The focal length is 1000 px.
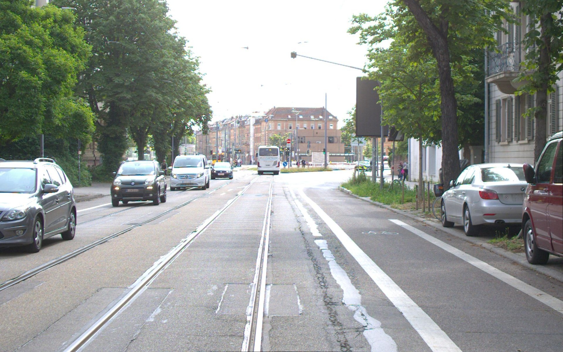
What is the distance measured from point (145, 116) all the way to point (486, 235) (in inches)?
2162

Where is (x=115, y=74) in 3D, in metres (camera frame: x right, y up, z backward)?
(-11.06, 6.56, -67.67)

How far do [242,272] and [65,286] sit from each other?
2.72 m

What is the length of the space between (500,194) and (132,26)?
5219 centimetres

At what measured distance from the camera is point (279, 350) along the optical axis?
26.4ft

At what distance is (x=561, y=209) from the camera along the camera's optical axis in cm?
1348

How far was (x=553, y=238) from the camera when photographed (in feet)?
46.1

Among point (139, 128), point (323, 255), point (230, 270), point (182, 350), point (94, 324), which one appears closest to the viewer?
point (182, 350)

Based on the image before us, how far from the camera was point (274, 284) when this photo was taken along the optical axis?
12.3m

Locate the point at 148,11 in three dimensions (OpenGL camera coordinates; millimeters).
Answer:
(-9094, 11087, -69649)

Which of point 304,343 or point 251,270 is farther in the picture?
point 251,270

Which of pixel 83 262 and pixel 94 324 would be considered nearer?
pixel 94 324

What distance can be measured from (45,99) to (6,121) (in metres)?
1.81

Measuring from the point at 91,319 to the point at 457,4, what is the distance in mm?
17424

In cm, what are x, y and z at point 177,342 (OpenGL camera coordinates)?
(-84, -139, -826)

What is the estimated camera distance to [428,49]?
2749 cm

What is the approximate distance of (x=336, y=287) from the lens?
12131 mm

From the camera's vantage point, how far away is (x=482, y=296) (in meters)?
11.6

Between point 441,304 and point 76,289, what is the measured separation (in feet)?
13.6

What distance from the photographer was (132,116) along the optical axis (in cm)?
7069

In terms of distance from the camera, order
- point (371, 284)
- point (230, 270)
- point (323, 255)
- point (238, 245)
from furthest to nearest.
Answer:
point (238, 245) → point (323, 255) → point (230, 270) → point (371, 284)

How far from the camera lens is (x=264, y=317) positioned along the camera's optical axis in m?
10.0

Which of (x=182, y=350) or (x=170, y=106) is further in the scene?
(x=170, y=106)
